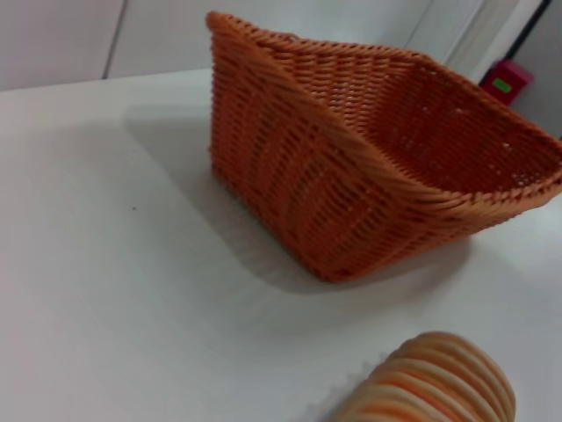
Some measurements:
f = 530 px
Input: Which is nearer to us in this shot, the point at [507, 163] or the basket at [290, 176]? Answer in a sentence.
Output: Looking at the point at [507, 163] and the basket at [290, 176], what sits nearer the lens is the basket at [290, 176].
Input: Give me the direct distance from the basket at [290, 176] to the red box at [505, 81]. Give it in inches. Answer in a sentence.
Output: The distance separating the basket at [290, 176] and the red box at [505, 81] is roughly 98.6 in.
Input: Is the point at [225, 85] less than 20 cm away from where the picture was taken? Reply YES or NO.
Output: NO
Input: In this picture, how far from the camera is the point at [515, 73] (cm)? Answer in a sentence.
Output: The distance from the camera to the point at [515, 73] is 242.8 cm.
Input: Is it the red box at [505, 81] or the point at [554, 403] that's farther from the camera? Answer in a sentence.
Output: In terms of distance to the camera, between the red box at [505, 81] and the point at [554, 403] the larger belongs to the red box at [505, 81].
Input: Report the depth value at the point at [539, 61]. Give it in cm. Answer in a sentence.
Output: Along the camera's viewing axis, the point at [539, 61] is 237.4 cm out.
